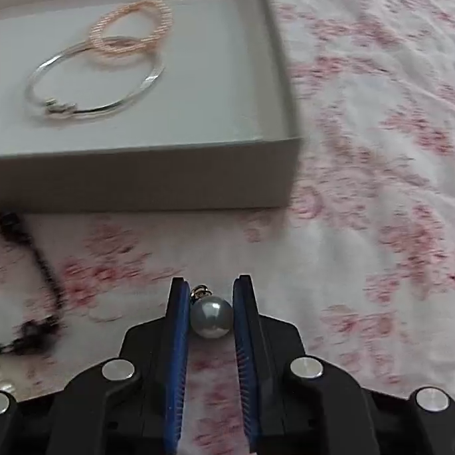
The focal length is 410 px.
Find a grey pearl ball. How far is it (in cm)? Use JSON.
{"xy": [210, 315], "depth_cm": 11.6}
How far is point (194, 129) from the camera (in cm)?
17.6
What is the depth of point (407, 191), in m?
0.154
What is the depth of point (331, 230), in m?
0.144
